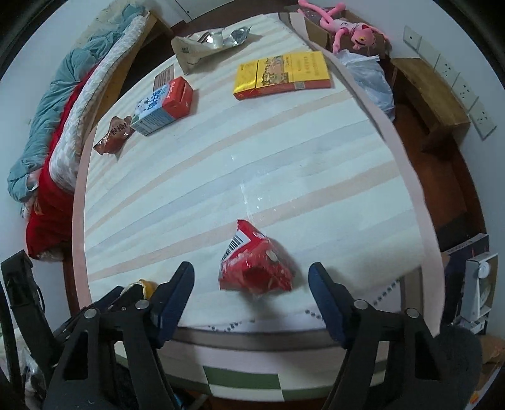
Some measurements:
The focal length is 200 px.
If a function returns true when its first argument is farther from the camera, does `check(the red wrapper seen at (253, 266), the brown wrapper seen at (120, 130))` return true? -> no
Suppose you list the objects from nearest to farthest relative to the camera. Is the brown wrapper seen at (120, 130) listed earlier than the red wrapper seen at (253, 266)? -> no
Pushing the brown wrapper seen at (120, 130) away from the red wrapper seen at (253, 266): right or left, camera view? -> left
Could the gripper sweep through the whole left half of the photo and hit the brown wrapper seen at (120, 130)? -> yes
